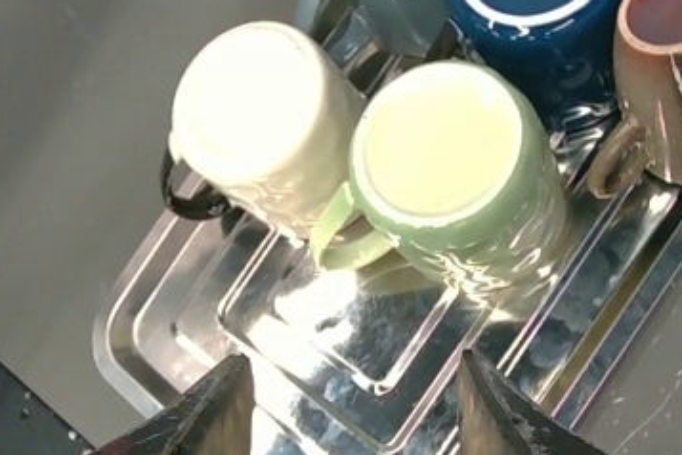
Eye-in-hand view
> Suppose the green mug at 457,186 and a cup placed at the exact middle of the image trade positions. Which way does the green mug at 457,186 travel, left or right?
left
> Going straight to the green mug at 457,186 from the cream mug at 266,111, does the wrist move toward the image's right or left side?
right
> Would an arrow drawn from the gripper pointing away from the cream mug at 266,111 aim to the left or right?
right
